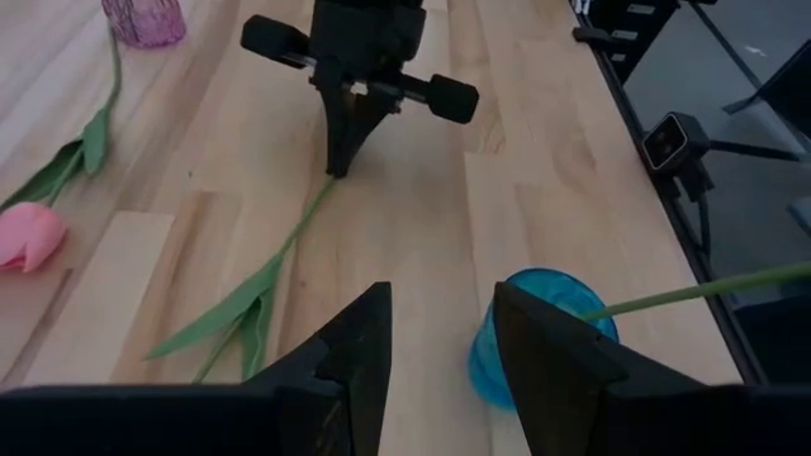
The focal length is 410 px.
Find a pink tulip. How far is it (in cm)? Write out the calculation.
Position in the image: (32, 226)
Edges: (33, 203), (33, 270)
Size in the image = 270 - 203 = 67 px
Actual size ~ 4.6 cm
Distance = focal length * actual size / size in the image = 410 * 4.6 / 67 = 28.1 cm
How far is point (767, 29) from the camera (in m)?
2.593
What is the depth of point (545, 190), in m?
0.386
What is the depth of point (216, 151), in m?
0.354
